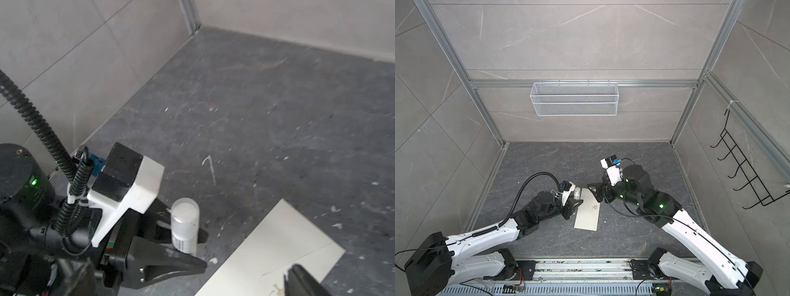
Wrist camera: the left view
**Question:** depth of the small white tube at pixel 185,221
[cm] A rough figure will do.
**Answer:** 22 centimeters or so.

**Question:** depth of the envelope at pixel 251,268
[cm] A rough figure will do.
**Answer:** 37 centimeters or so.

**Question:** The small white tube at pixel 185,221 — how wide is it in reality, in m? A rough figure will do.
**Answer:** It measures about 0.03 meters.

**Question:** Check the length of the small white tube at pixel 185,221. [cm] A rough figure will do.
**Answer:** Roughly 5 centimeters at its longest.

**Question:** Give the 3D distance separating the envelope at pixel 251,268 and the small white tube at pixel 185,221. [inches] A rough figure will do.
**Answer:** Around 8 inches, point to point.

